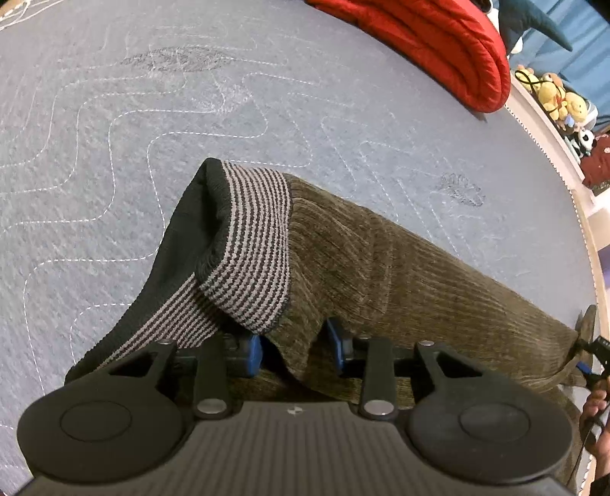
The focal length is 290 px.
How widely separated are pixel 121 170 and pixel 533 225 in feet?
2.509

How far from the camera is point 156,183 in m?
0.206

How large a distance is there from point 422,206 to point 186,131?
10.95 inches

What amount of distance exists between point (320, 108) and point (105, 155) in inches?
10.14

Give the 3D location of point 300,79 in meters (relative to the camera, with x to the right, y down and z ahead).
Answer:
(0.003, -0.250, 0.338)

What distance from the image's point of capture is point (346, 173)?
290mm

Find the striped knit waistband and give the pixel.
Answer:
(251, 251)

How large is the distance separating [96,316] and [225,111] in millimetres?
232

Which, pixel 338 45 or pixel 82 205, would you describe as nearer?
pixel 82 205

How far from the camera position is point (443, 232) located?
0.318m

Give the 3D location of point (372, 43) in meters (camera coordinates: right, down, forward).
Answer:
(0.186, -0.540, 0.539)

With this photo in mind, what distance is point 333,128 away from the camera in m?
0.317

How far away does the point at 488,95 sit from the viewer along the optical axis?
1.757 feet

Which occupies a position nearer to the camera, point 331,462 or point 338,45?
point 331,462

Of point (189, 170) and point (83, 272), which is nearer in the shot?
point (83, 272)

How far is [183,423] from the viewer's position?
53 mm

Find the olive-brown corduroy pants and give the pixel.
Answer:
(400,267)

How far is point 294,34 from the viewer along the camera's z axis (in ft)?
1.338

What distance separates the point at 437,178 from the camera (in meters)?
0.363

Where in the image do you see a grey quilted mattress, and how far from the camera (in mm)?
(160,126), 227 mm
